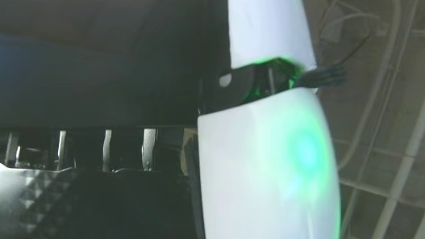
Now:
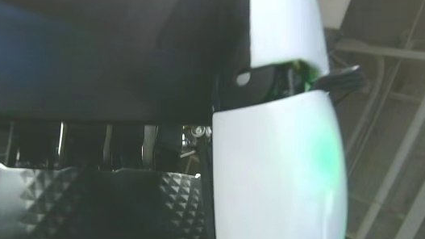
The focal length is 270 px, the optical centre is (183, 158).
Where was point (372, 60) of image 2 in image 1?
out of view
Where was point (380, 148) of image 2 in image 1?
[408, 95]
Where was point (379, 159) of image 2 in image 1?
[408, 107]
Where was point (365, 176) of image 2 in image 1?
[395, 128]
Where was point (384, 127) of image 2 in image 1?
[409, 70]
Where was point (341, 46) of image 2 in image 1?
out of view
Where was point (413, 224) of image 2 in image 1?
out of view
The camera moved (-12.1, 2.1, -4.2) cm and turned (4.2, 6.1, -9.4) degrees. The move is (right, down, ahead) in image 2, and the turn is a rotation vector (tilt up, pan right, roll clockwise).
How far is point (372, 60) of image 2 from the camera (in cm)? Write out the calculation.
Same point in image 1: out of view, so can't triangulate
Depth ≈ 199.9 cm
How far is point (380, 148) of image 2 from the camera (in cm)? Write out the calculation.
Same point in image 1: (408, 95)
Lens distortion: too large to triangulate
Depth ≈ 219.8 cm
